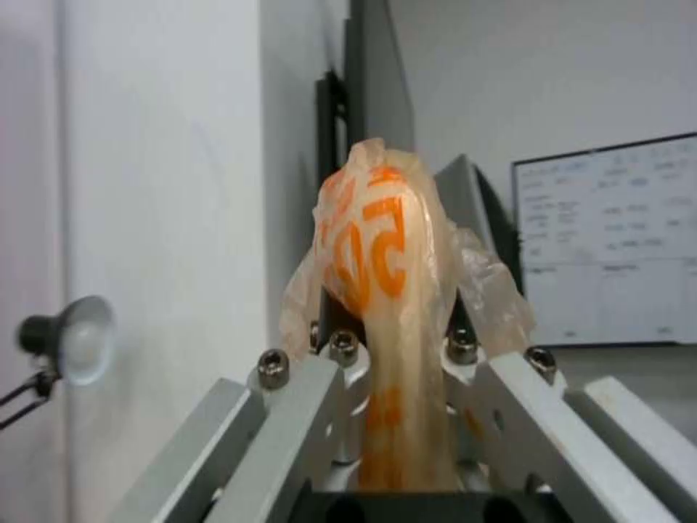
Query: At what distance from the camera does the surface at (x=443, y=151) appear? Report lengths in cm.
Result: 263.2 cm
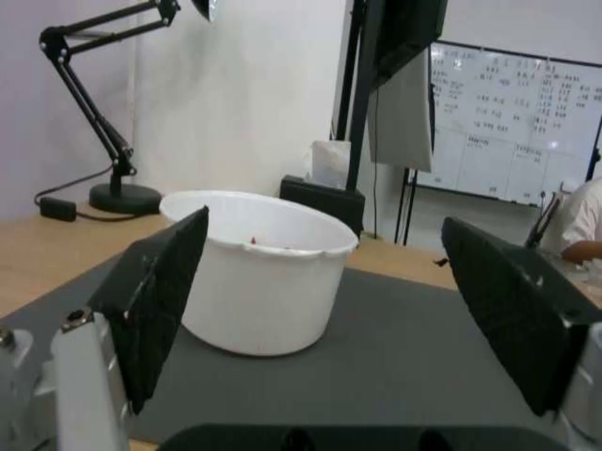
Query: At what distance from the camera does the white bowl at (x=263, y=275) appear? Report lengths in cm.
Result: 27.8 cm
